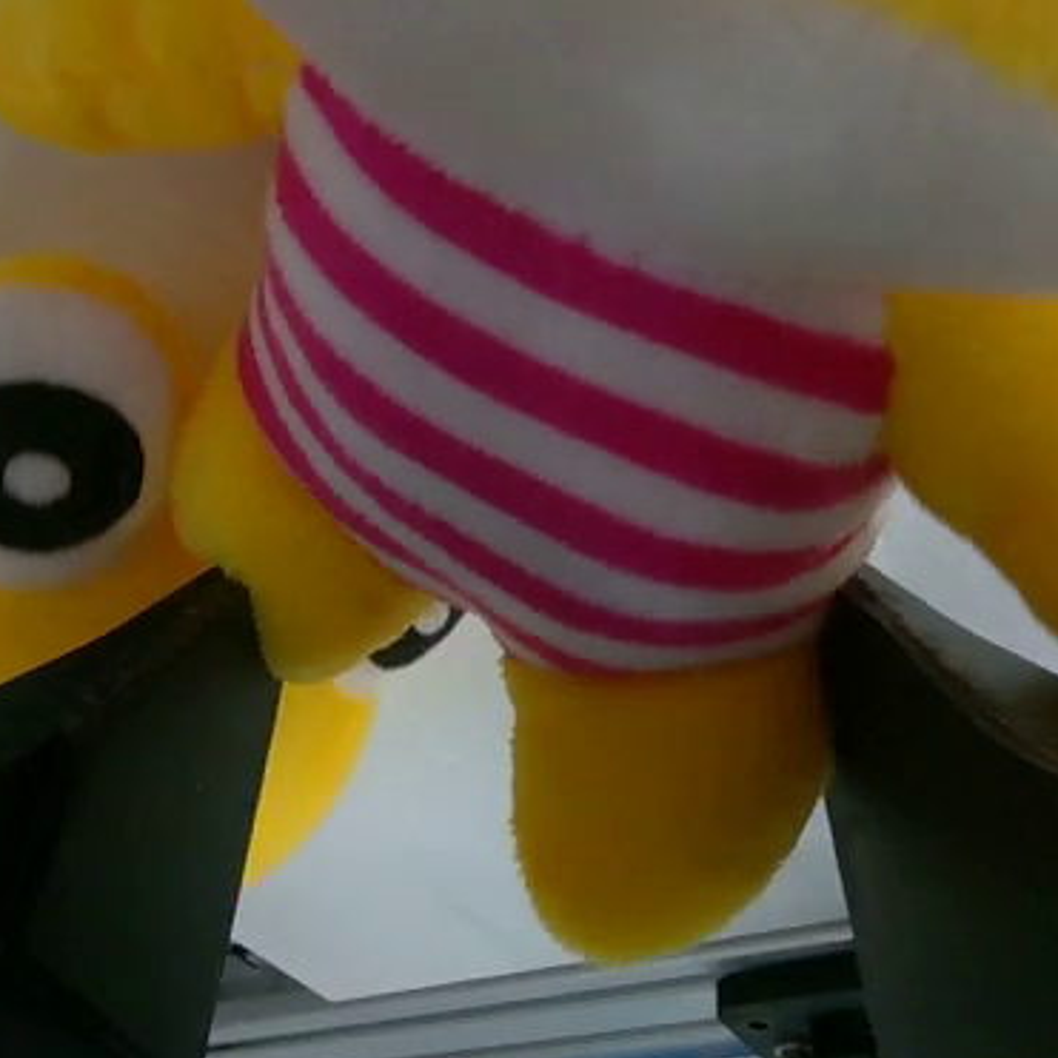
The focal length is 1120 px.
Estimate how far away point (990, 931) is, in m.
0.085
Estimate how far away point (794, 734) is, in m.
0.114
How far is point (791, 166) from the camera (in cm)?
6.5
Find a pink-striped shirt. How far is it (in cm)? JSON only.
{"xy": [608, 457], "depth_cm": 8.8}
